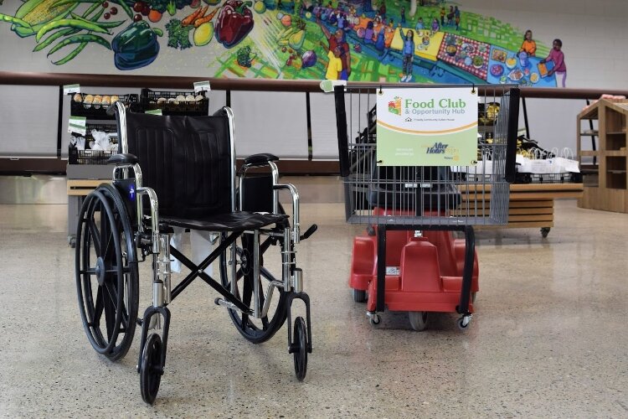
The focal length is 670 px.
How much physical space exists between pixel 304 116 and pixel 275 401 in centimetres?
933

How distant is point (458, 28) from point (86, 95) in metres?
7.70

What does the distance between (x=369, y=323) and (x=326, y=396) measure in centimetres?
95

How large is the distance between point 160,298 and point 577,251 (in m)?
4.08

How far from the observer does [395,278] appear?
3008 millimetres

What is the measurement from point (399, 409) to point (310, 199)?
340 inches

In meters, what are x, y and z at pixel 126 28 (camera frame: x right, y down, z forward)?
(-2.99, -2.90, 10.77)

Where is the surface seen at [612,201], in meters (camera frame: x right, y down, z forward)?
(4.01, -0.11, 9.04)

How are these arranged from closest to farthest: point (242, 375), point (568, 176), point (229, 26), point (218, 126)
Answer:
point (242, 375), point (218, 126), point (568, 176), point (229, 26)

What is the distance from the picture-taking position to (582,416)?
6.51ft

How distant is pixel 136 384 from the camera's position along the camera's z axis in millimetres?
2268

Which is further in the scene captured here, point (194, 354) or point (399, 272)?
point (399, 272)

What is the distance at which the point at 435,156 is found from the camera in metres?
2.74

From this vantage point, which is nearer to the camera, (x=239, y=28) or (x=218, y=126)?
(x=218, y=126)

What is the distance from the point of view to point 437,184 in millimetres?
2998

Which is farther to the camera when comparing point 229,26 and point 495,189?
point 229,26

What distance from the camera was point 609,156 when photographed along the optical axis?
9188mm

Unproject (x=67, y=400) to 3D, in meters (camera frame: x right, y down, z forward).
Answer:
(-0.77, 0.60, 2.11)

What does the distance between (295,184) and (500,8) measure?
502cm

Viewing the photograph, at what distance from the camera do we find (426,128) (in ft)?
8.99

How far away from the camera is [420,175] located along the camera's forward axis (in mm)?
2979

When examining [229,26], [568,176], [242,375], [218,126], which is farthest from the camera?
[229,26]

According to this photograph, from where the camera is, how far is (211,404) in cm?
208
